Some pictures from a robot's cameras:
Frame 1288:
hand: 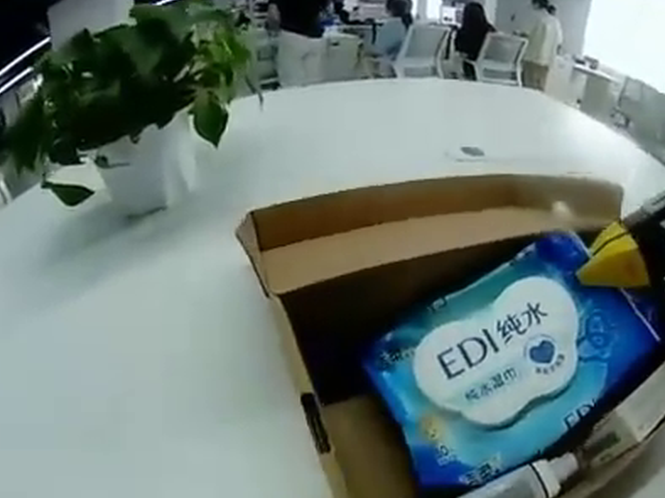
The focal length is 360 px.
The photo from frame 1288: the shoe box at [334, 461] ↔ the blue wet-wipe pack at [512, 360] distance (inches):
4.6
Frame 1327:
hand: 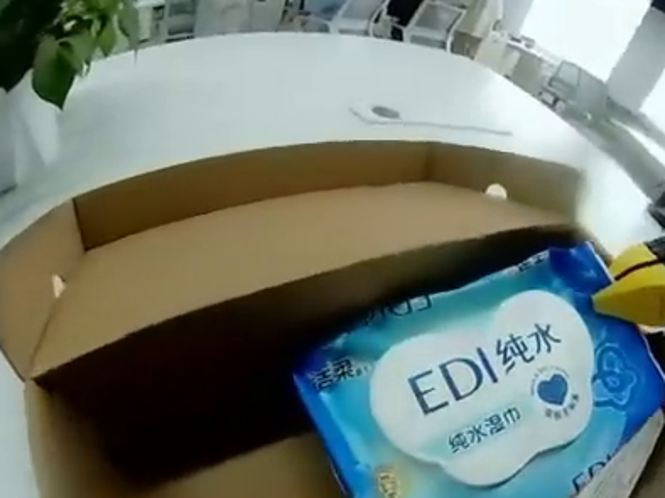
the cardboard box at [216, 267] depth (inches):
5.4
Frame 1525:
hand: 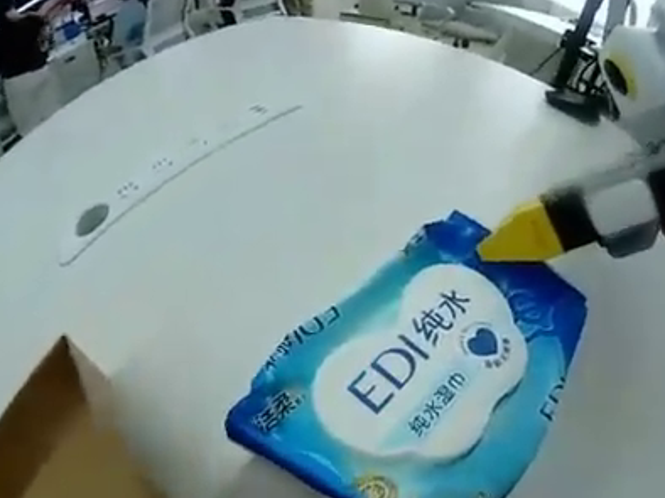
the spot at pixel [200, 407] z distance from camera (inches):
6.7
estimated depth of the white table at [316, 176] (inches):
11.7
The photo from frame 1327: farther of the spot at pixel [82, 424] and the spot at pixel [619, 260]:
spot at pixel [619, 260]
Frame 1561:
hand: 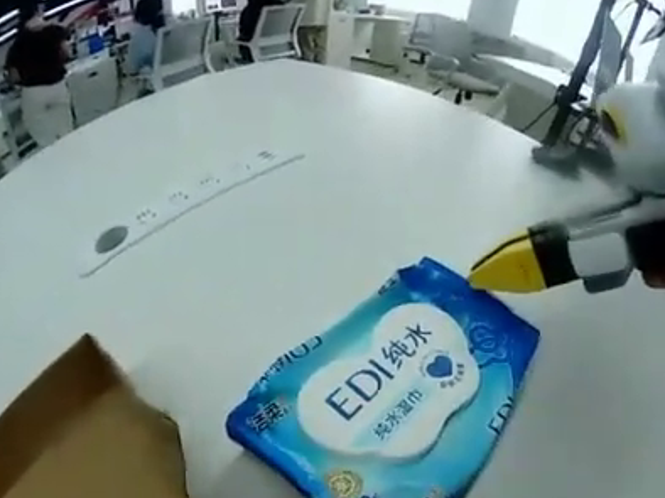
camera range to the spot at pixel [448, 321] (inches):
8.1
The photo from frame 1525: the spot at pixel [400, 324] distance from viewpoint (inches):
6.2
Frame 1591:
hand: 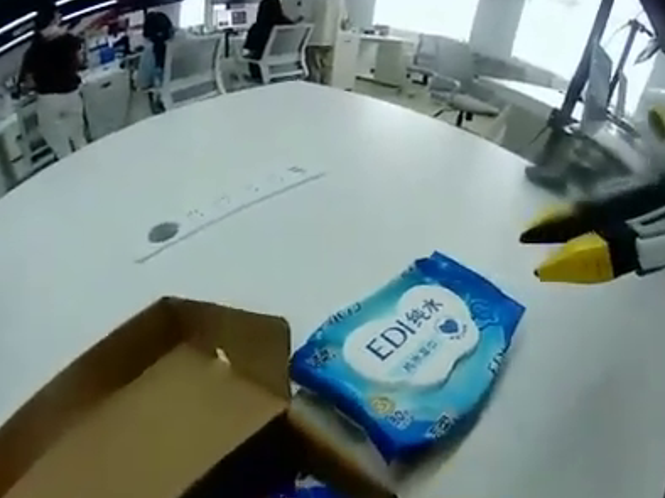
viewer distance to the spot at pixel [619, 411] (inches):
9.1
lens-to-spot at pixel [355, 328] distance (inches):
9.8
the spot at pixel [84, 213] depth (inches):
17.8
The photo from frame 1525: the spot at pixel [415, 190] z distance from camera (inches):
11.2
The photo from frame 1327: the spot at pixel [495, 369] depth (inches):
5.2
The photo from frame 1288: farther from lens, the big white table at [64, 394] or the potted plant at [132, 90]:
potted plant
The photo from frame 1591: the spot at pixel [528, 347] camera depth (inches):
11.4
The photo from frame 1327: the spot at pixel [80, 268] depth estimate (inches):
6.7
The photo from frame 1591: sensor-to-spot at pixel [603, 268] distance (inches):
6.2
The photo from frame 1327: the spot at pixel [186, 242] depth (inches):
7.2
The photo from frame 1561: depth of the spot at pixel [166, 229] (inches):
13.2
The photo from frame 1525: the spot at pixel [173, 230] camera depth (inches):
10.4
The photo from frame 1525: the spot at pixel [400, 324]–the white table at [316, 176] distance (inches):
6.9
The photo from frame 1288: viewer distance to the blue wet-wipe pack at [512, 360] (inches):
6.8
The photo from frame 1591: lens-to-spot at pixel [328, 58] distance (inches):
125.9
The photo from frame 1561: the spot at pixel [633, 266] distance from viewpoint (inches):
5.3
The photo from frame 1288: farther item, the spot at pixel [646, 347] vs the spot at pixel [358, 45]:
spot at pixel [358, 45]
